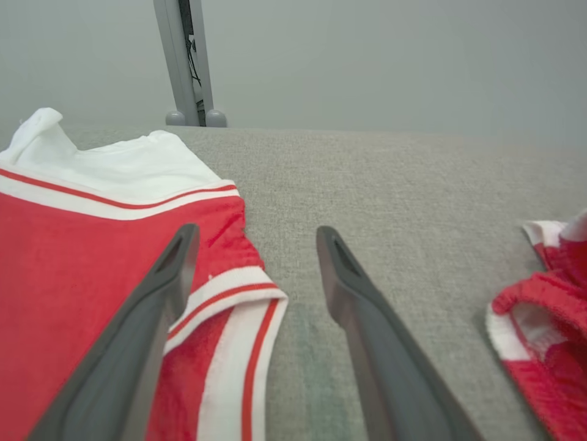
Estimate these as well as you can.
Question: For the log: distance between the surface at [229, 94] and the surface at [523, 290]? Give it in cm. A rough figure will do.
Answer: 52 centimeters

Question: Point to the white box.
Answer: Not visible

